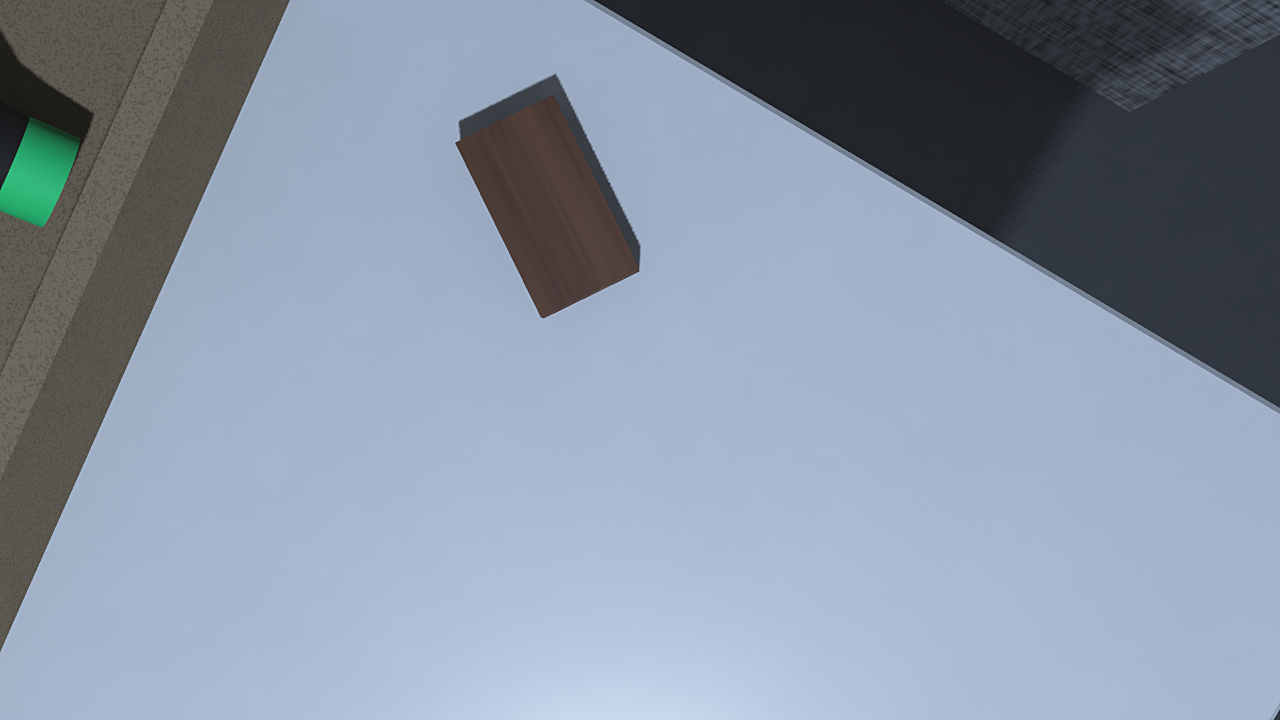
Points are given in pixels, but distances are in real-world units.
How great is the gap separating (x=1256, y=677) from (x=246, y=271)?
0.347m

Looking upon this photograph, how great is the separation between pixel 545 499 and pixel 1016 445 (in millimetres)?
151

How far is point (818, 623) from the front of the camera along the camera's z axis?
0.576 m

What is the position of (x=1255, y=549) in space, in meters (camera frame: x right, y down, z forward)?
(0.196, 0.060, 0.577)

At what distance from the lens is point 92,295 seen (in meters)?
0.511

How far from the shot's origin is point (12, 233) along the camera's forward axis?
1.883 ft

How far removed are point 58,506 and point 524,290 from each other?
16.2cm

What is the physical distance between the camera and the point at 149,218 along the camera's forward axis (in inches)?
20.94

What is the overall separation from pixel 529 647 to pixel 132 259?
0.172m

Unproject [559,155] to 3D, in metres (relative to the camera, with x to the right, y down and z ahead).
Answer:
(-0.025, -0.063, 0.560)

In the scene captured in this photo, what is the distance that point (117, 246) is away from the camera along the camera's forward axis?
0.514 m

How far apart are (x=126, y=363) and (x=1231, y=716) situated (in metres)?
0.369

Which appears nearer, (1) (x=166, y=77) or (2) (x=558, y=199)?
(1) (x=166, y=77)

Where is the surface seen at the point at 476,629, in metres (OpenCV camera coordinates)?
(-0.052, 0.086, 0.576)

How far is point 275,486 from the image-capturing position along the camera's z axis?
1.892 ft

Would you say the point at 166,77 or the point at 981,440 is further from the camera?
the point at 981,440

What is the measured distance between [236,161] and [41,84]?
6.6 centimetres

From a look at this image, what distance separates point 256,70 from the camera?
1.885 feet

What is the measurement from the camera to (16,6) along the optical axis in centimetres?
57.4

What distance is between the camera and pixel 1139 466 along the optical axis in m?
0.577
